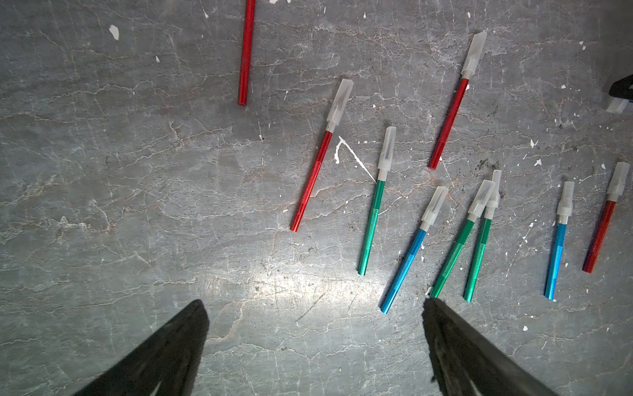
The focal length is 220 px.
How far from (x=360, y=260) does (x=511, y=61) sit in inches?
10.59

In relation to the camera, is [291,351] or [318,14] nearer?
[318,14]

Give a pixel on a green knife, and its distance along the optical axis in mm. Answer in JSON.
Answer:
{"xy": [387, 148], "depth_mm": 219}

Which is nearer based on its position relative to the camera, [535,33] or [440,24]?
[440,24]

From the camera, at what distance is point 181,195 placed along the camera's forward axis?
19.5 cm

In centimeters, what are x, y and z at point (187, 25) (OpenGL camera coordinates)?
(-10.6, 12.7, -18.4)

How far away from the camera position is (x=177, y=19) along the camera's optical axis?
182mm

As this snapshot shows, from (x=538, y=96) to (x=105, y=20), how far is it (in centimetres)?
43.7

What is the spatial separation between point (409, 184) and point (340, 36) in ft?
0.503

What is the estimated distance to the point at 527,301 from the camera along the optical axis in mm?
287

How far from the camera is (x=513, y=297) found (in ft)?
0.926

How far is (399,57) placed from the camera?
22.3 centimetres

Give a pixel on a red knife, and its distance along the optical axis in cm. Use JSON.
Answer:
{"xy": [340, 101], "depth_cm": 20.7}

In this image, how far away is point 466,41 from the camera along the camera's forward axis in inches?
9.30

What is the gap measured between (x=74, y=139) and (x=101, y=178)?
34 millimetres

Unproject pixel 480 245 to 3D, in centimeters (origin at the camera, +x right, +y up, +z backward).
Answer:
(19.0, -6.1, -25.6)

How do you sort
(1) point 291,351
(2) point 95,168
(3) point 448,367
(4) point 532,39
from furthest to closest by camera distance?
1. (4) point 532,39
2. (1) point 291,351
3. (2) point 95,168
4. (3) point 448,367

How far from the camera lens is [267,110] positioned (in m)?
0.203

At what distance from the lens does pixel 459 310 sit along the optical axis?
26.6 cm
